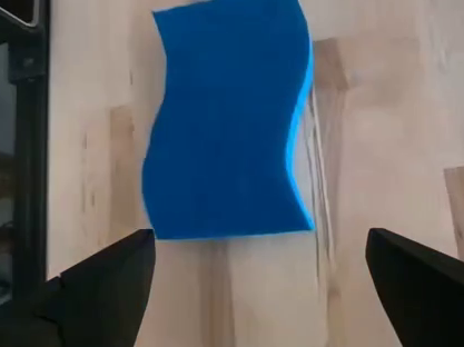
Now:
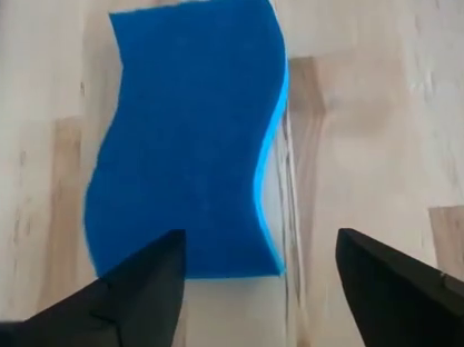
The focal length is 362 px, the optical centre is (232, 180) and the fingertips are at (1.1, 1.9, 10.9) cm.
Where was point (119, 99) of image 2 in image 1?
[166, 88]
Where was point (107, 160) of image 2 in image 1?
[159, 140]
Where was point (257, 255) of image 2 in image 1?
[290, 214]
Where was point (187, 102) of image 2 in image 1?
[224, 87]
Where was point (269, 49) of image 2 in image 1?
[294, 36]
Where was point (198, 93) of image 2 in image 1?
[234, 79]
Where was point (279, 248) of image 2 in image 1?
[310, 211]
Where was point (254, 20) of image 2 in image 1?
[280, 10]
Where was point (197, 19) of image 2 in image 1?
[229, 12]
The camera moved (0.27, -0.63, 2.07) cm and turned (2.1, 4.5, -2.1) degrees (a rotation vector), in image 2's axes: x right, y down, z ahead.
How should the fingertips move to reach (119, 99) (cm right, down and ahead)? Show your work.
Same point in image 1: (166, 88)
Lens distortion: small
With the camera's turn undone = (166, 88) rotated by (-2.1, -4.5, 2.1) degrees = (140, 98)
Parallax in x = 140 - 119 = 21 px
Pixels from centre = 140 - 232 = -92 px
Depth = (focal length · move right - pixels from centre · move ahead) / parallax = (362 · 0.27 - (-92) · 2.07) / 21 = (97.74 - (-190.44)) / 21 = 288.18 / 21 = 13.7 cm
Right of the camera = (x - centre x) · depth / focal length = (119 - 232) · 13.7 / 362 = -4.3 cm
Down from the camera = (y - centre y) · depth / focal length = (99 - 180) · 13.7 / 362 = -3.1 cm
Offset = (right, down, depth) - fingertips = (-4.3, -3.1, 13.7) - (1.1, 1.9, 10.9) = (-5.4, -5.0, 2.8) cm
Between the fingers? no
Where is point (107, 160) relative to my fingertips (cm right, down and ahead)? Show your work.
Same point in image 1: (159, 140)
Lens distortion: small
With the camera's turn undone = (159, 140) rotated by (-2.1, -4.5, 2.1) degrees = (131, 150)
Parallax in x = 131 - 107 = 24 px
Pixels from centre = 131 - 232 = -101 px
Depth = (focal length · move right - pixels from centre · move ahead) / parallax = (362 · 0.27 - (-101) · 2.07) / 24 = (97.74 - (-209.07)) / 24 = 306.81 / 24 = 12.8 cm
Right of the camera = (x - centre x) · depth / focal length = (107 - 232) · 12.8 / 362 = -4.4 cm
Down from the camera = (y - centre y) · depth / focal length = (160 - 180) · 12.8 / 362 = -0.7 cm
Offset = (right, down, depth) - fingertips = (-4.4, -0.7, 12.8) - (1.1, 1.9, 10.9) = (-5.5, -2.6, 1.9) cm
Between the fingers? no
